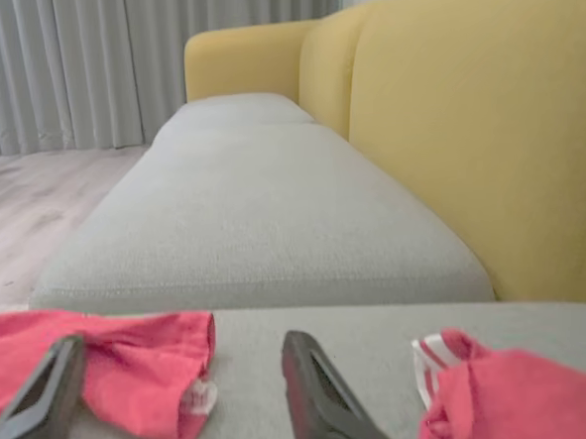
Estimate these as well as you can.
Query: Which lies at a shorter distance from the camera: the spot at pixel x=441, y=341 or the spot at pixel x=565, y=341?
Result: Comparing the spot at pixel x=441, y=341 with the spot at pixel x=565, y=341, the nearer to the camera is the spot at pixel x=441, y=341.
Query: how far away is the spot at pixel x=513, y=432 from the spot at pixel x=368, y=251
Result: The segment joining the spot at pixel x=368, y=251 and the spot at pixel x=513, y=432 has a length of 38.7 cm.
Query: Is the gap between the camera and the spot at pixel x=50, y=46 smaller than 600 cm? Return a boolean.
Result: True
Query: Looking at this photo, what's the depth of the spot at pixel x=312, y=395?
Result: Measured from the camera, the spot at pixel x=312, y=395 is 8.6 cm away.
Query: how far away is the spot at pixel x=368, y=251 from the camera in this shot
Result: Along the camera's viewing axis, the spot at pixel x=368, y=251 is 59.4 cm out.
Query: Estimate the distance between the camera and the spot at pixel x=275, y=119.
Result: From where the picture was taken, the spot at pixel x=275, y=119 is about 170.0 cm away.
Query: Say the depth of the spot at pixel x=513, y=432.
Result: In this image, the depth of the spot at pixel x=513, y=432 is roughly 21.0 cm.
